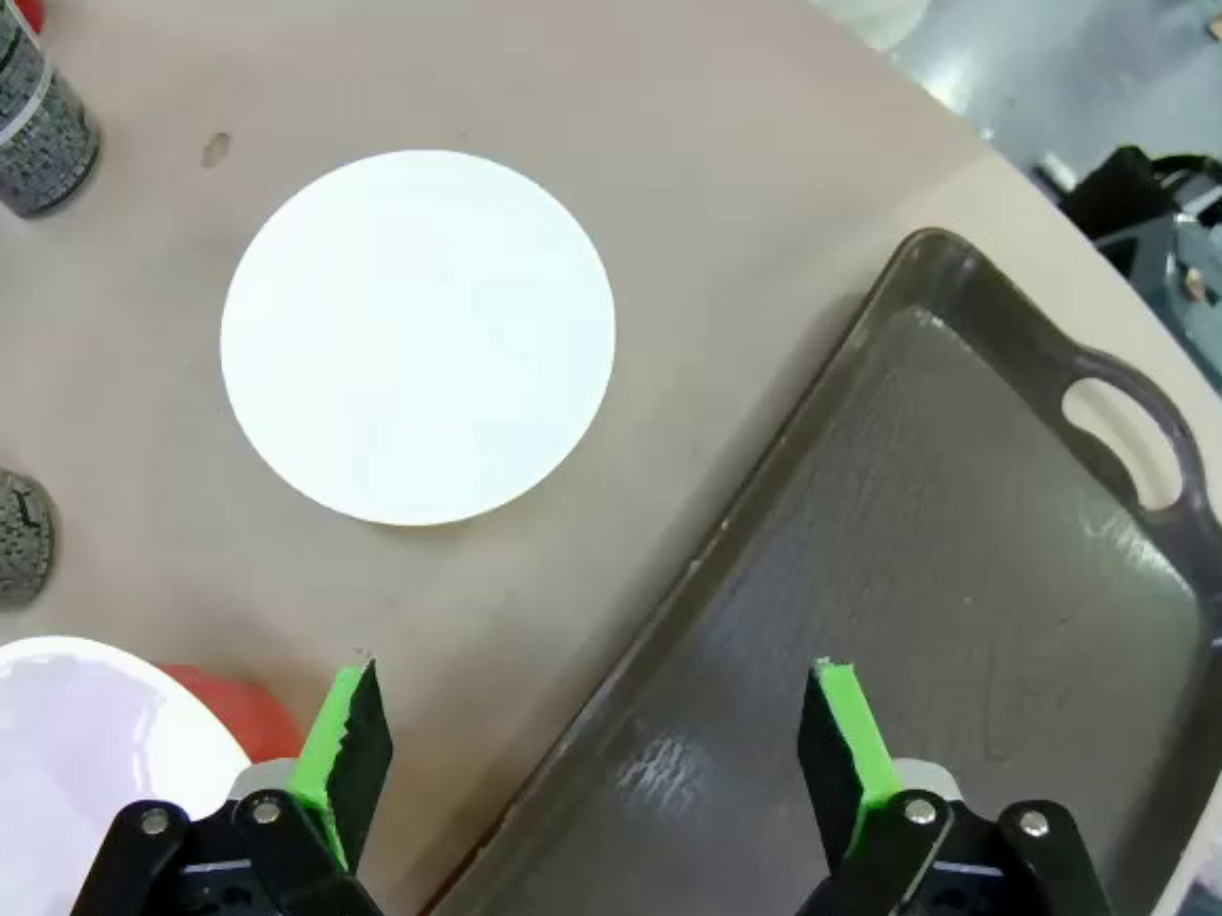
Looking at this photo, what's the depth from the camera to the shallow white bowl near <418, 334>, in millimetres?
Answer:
216 mm
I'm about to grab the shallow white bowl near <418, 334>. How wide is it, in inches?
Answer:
4.5 in
